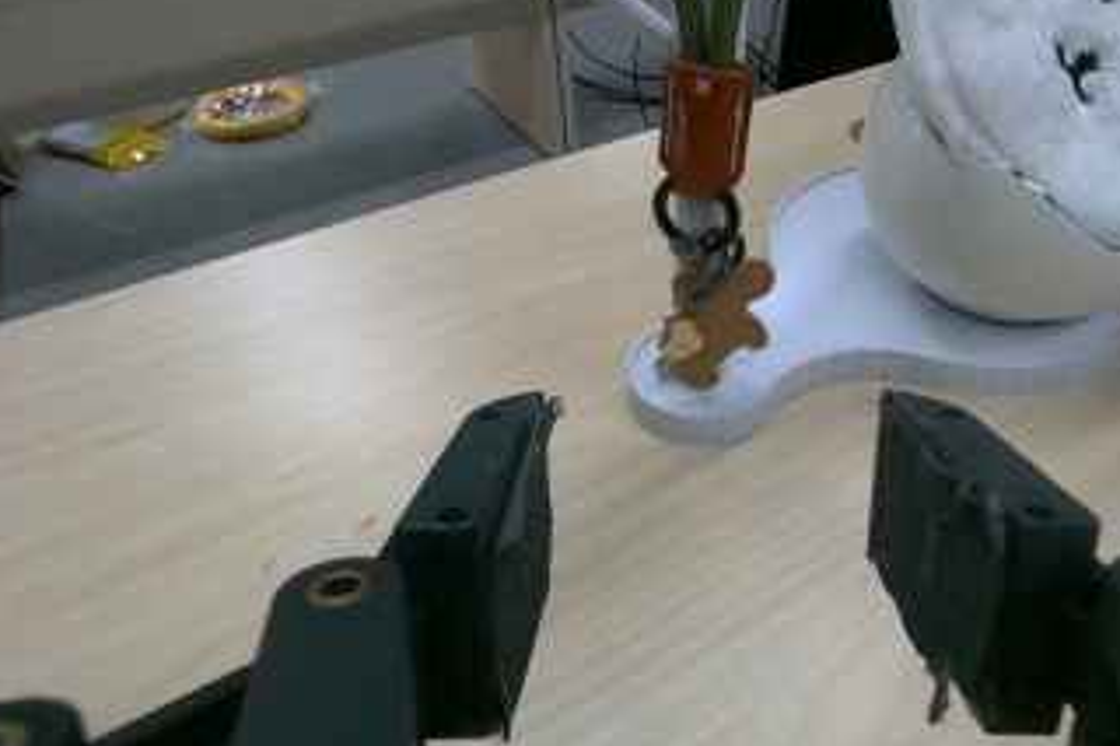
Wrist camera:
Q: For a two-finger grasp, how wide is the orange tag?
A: ~2.4 centimeters
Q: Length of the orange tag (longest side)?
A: ~3.7 centimeters
